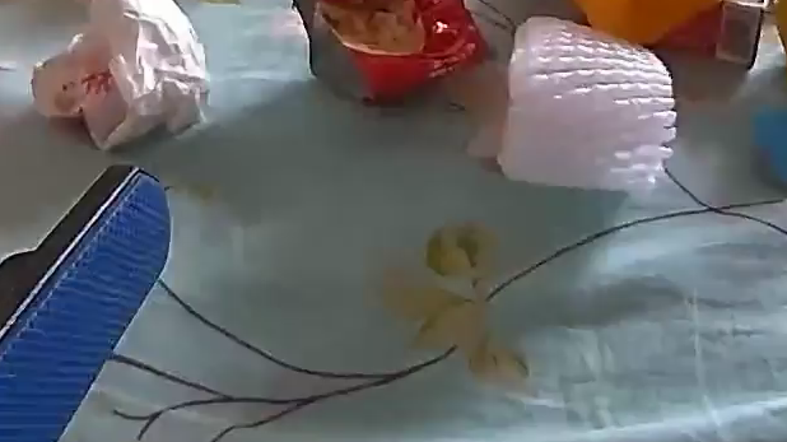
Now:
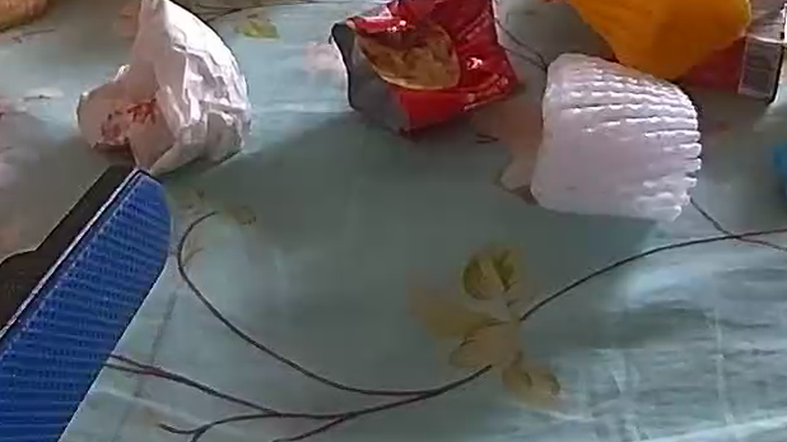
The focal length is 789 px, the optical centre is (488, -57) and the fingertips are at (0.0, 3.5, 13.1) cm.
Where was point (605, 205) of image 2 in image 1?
[577, 177]
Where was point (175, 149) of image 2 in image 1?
[129, 120]
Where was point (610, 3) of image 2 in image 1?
out of view
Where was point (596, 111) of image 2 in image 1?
[565, 77]
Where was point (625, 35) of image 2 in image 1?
out of view
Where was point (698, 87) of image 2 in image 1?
[673, 52]
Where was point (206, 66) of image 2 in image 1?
[161, 34]
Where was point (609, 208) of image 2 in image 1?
[580, 180]
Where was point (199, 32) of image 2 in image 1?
out of view
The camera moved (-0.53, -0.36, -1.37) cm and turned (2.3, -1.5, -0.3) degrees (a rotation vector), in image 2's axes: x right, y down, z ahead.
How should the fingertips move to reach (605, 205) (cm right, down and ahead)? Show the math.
Same point in image 1: (577, 177)
Lens distortion: small
With the camera's turn undone = (577, 177) rotated by (-2.3, 1.5, 0.3) degrees = (598, 213)
Parallax in y = 213 - 205 = 8 px, too small to triangulate
Depth ≈ 25.9 cm
Right of the camera ≈ 4.1 cm
Down from the camera ≈ 9.0 cm
From the fingertips = (right, down, depth) - fingertips = (4.1, 9.0, 25.9) - (0.0, 3.5, 13.1) = (4.1, 5.5, 12.8) cm
If I closed now, would that point be between the fingertips? no
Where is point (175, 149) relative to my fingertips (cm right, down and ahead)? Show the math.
Same point in image 1: (129, 120)
Lens distortion: too large to triangulate
Depth ≈ 28.4 cm
Right of the camera ≈ -12.2 cm
Down from the camera ≈ 8.0 cm
From the fingertips = (right, down, depth) - fingertips = (-12.2, 8.0, 28.4) - (0.0, 3.5, 13.1) = (-12.2, 4.5, 15.3) cm
If I closed now, would that point be between the fingertips? no
